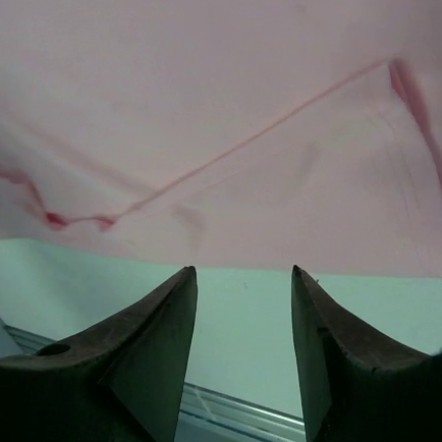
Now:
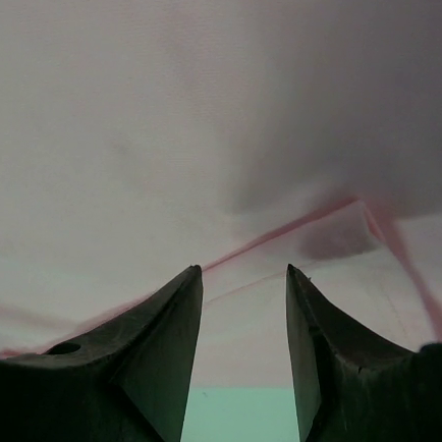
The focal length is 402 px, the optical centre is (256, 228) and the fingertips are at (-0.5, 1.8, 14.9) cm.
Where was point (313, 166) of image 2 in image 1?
[332, 33]
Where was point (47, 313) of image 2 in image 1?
[134, 175]
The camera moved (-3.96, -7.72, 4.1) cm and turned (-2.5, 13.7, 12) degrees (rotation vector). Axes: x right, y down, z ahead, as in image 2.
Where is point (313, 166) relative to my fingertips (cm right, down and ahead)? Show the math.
In image 1: (332, 33)
Lens distortion: small
Without the rotation = (332, 33) rotated by (2.5, -13.7, -12) degrees = (192, 10)
Parallax in y = 10 - 166 = -156 px
Pixels from centre = 10 - 228 = -218 px
Depth = (focal length × move down - pixels from centre × move ahead) / parallax = (402 × (-7.72) - (-218) × 4.1) / (-156) = (-3103.44 - (-893.8)) / (-156) = -2209.64 / (-156) = 14.2 cm
Right of the camera = (x - centre x) × depth / focal length = (313 - 256) × 14.2 / 402 = 2.0 cm
Down from the camera = (y - centre y) × depth / focal length = (166 - 228) × 14.2 / 402 = -2.2 cm
From the fingertips = (right, down, depth) - fingertips = (2.0, -2.2, 14.2) - (-0.5, 1.8, 14.9) = (2.5, -4.0, -0.7) cm
Between the fingers? no
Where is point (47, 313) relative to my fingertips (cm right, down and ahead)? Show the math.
In image 1: (134, 175)
Lens distortion: small
Without the rotation = (134, 175) rotated by (2.5, -13.7, -12) degrees = (6, 191)
Parallax in y = 191 - 313 = -122 px
Pixels from centre = 191 - 228 = -37 px
Depth = (focal length × move down - pixels from centre × move ahead) / parallax = (402 × (-7.72) - (-37) × 4.1) / (-122) = (-3103.44 - (-151.7)) / (-122) = -2951.74 / (-122) = 24.2 cm
Right of the camera ≈ -12.8 cm
Down from the camera ≈ 5.2 cm
From the fingertips = (right, down, depth) - fingertips = (-12.8, 5.2, 24.2) - (-0.5, 1.8, 14.9) = (-12.3, 3.4, 9.3) cm
Between the fingers? no
